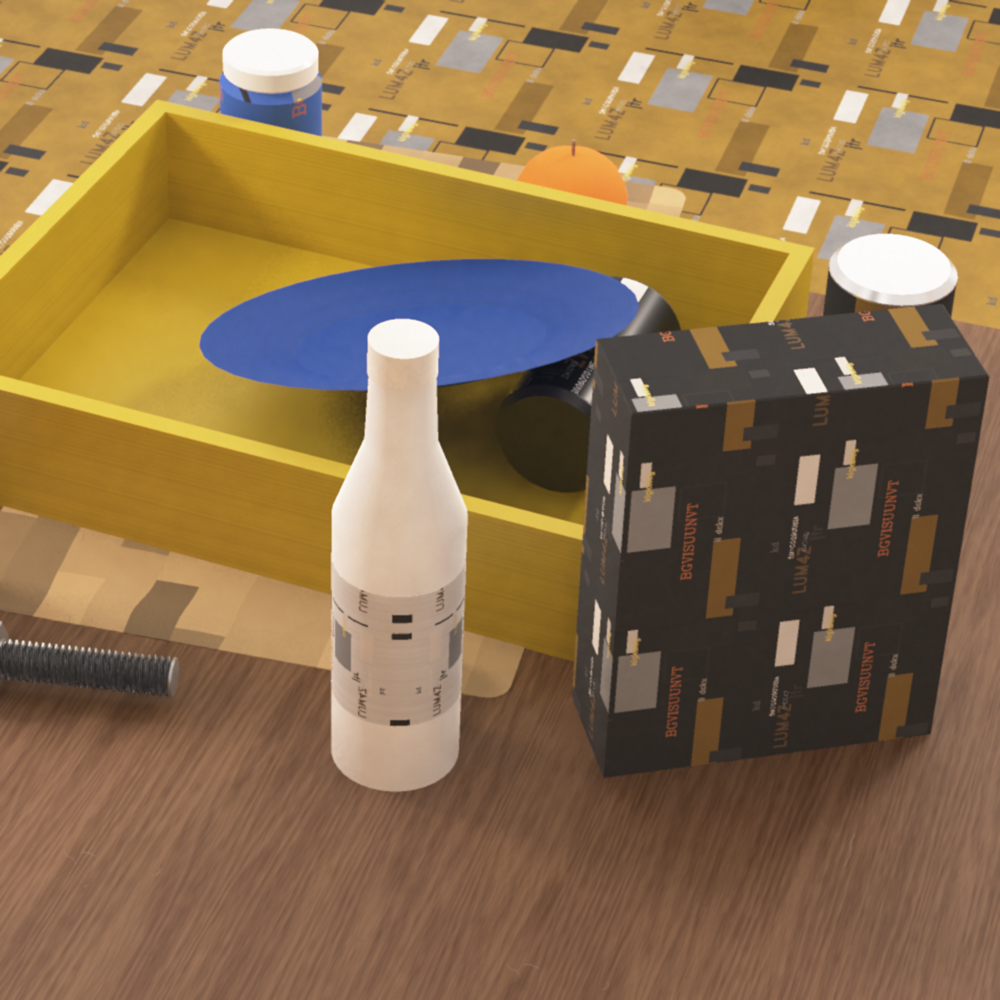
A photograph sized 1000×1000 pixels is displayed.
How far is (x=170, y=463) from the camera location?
4.786ft

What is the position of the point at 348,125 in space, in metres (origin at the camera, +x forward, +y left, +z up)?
(3.220, 0.166, 0.411)

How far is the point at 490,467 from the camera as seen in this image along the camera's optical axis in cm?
155.7

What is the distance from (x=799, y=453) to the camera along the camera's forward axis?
127.8cm

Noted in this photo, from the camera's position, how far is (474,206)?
1.663 meters

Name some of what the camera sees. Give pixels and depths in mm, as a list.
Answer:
- bolt (87, 667): 1387 mm
- box (772, 535): 1302 mm

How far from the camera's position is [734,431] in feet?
4.140

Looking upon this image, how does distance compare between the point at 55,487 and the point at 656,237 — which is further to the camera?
the point at 656,237

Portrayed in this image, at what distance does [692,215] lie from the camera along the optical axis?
3.094 metres

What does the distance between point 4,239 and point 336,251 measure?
1359 mm

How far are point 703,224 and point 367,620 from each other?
1.388ft

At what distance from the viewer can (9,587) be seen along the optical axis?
1464 millimetres

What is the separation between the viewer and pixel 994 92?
3335 millimetres

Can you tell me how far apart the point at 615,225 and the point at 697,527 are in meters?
0.385

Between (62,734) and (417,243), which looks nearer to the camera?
(62,734)

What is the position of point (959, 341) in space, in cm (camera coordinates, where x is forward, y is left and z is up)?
(129.7, -20.3, 7.0)

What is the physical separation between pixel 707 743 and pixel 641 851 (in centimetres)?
6.9

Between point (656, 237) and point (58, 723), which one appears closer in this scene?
point (58, 723)
